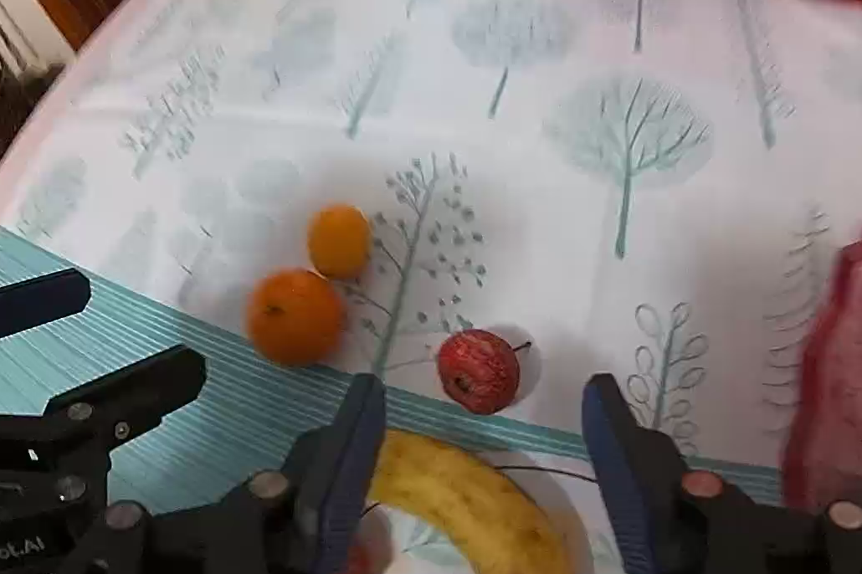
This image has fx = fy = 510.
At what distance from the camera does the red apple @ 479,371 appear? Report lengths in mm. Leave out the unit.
196
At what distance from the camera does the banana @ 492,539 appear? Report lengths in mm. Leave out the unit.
165
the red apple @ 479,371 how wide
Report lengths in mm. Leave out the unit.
36
